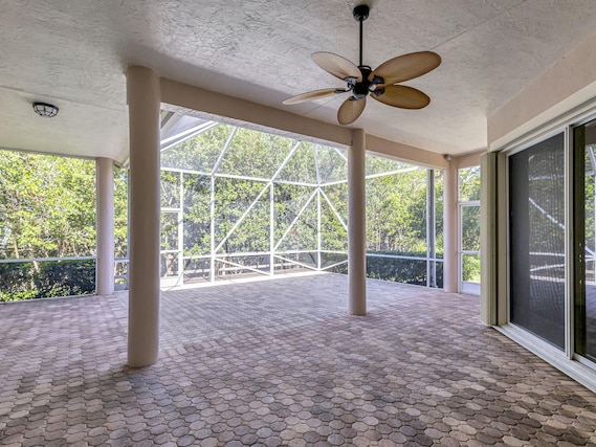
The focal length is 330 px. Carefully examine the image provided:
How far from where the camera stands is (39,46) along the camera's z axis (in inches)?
107

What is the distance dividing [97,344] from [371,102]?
13.9 ft

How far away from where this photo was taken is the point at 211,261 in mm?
8236

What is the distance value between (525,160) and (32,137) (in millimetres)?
7119

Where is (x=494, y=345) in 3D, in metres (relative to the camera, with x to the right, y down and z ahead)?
(2.18, 1.36, 3.60)

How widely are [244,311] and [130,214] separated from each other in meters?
2.80

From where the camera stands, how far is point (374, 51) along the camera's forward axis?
276 centimetres

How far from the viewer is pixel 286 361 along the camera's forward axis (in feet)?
10.6

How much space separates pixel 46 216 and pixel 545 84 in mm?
8864

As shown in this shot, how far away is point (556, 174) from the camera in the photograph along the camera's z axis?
127 inches

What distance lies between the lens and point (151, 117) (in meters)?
3.15

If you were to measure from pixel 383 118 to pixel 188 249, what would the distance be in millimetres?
5500

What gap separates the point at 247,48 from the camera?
9.10 feet

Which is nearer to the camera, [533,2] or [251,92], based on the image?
[533,2]

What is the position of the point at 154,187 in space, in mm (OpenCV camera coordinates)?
(-1374, -340, 3169)

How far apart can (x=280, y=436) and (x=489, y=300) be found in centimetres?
343

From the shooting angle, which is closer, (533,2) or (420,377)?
(533,2)

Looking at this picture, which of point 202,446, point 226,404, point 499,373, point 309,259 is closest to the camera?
point 202,446

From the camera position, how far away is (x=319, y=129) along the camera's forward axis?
4.72 m

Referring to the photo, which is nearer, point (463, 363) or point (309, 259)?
point (463, 363)

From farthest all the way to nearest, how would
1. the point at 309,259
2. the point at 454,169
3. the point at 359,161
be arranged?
the point at 309,259 → the point at 454,169 → the point at 359,161

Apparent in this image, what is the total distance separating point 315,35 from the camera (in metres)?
2.53

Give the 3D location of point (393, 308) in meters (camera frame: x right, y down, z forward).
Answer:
(1.58, 1.40, 5.40)
